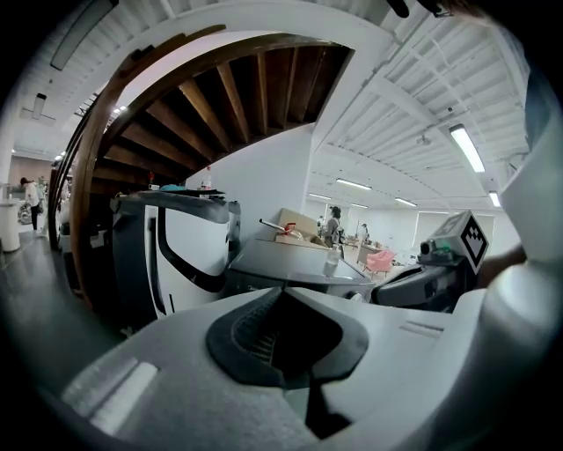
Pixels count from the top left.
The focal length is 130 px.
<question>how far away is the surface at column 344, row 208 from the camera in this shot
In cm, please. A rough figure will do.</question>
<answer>549</answer>
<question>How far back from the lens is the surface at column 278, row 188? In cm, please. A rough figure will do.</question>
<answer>188</answer>
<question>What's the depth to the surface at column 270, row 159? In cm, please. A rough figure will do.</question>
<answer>180</answer>
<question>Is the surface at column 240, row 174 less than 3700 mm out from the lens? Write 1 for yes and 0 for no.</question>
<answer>1</answer>
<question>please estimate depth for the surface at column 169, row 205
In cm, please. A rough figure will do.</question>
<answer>50</answer>
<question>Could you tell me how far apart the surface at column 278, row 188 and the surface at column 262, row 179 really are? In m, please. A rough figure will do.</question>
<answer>0.26</answer>
